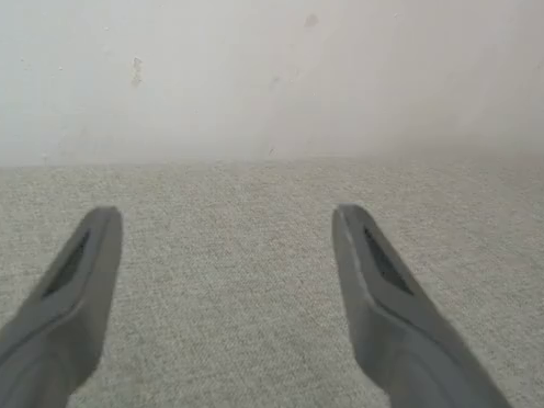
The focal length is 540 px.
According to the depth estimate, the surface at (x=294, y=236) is 227mm from the camera.
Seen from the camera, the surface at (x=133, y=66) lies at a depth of 353mm.
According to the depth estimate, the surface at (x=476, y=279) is 226mm from the camera.
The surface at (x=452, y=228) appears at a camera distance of 259mm.
